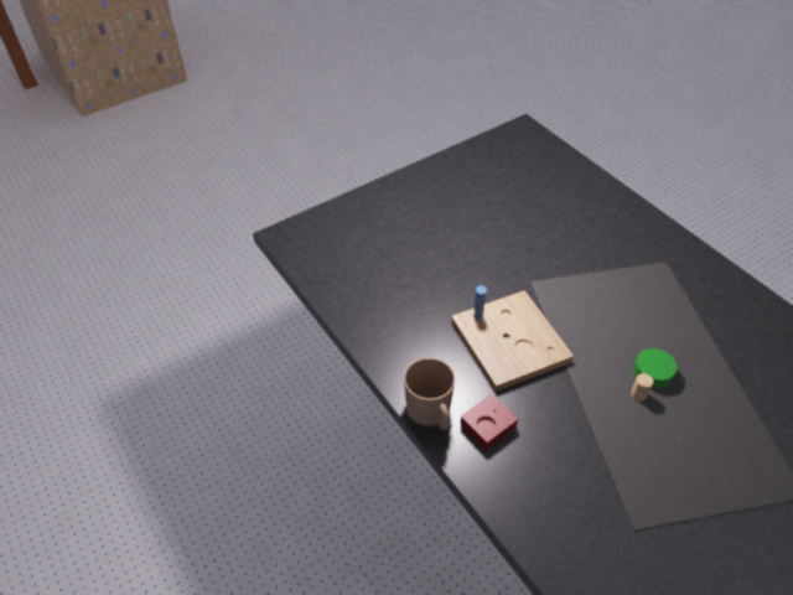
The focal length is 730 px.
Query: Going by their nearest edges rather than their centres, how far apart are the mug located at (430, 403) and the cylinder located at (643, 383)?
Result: around 276 millimeters
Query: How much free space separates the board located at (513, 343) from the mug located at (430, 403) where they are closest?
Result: around 71 millimeters
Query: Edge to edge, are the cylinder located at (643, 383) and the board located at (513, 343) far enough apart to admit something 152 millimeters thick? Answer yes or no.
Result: no
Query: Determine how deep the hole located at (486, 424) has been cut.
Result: around 6 millimeters
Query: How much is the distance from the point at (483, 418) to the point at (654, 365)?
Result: around 285 millimeters
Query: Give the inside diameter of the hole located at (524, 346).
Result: around 31 millimeters
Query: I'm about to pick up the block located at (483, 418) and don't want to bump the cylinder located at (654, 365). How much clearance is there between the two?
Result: around 214 millimeters
